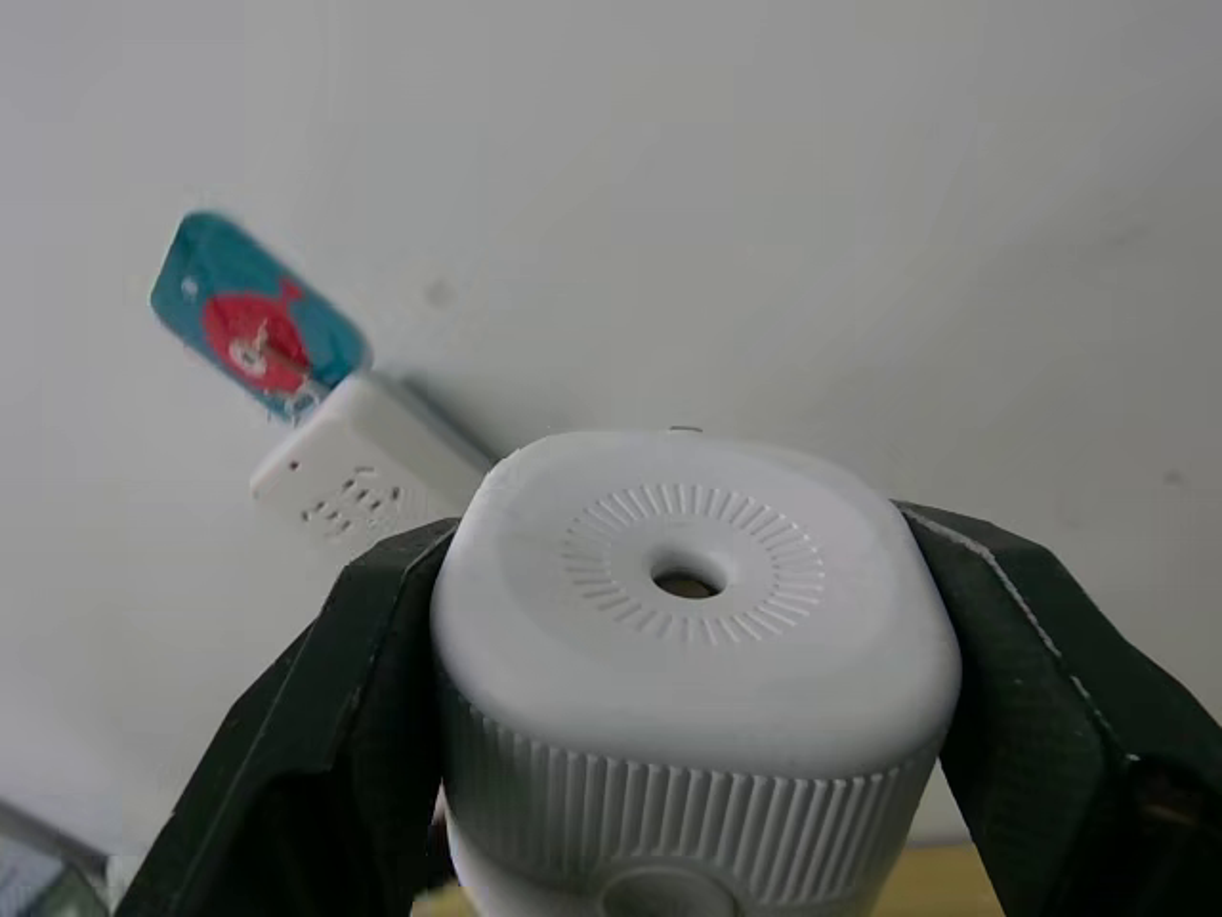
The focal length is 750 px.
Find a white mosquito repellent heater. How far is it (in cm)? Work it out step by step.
Location: (697, 654)
Edges: (442, 674), (959, 674)
Apparent size = 959 − 442 = 517 px
Real size ≈ 5.0 cm
Depth = focal length × real size ÷ apparent size = 750 × 5.0 ÷ 517 = 7.3 cm
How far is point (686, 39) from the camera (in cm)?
18.8
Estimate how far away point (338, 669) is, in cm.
6.4
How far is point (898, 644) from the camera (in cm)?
7.3
